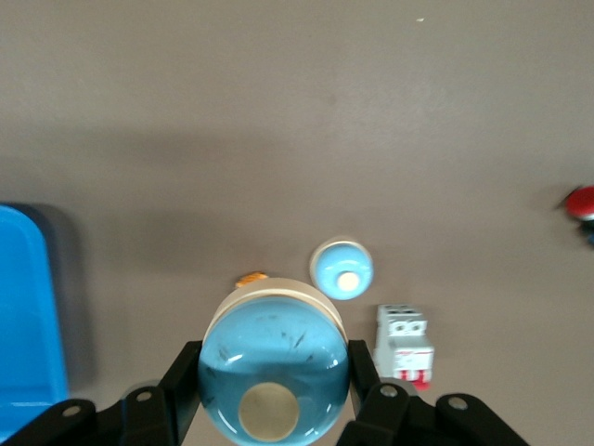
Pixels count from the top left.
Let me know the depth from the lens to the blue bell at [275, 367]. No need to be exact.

0.12 m

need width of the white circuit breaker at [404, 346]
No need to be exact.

0.06 m

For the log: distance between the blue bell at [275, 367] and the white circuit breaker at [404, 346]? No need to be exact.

0.27 m

